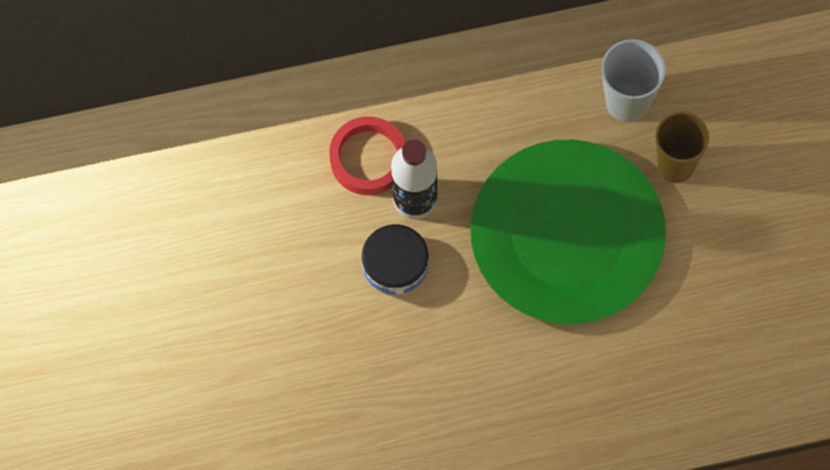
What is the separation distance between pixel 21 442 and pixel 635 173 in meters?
0.85

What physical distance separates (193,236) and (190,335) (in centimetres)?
13.2

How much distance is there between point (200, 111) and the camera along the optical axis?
4505mm

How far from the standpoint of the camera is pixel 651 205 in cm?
371.1

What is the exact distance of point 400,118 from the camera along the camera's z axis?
376.7 centimetres

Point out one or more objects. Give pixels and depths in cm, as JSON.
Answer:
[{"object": "bottle", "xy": [414, 180], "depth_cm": 360.0}, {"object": "plate", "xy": [568, 231], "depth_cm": 371.1}]

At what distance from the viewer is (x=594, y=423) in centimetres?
363.1

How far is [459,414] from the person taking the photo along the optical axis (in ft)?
11.93

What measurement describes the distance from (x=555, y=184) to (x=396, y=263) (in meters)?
0.24

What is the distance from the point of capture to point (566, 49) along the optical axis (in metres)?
4.53

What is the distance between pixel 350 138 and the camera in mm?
3759

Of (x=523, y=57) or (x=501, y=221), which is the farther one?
(x=523, y=57)

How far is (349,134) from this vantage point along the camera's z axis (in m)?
3.75

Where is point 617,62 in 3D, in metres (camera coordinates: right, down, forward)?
(0.258, -0.220, 3.716)

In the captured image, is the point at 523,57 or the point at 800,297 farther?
the point at 523,57

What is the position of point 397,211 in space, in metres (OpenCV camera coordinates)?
(-0.022, -0.031, 3.724)

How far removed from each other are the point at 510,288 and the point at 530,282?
0.03 metres
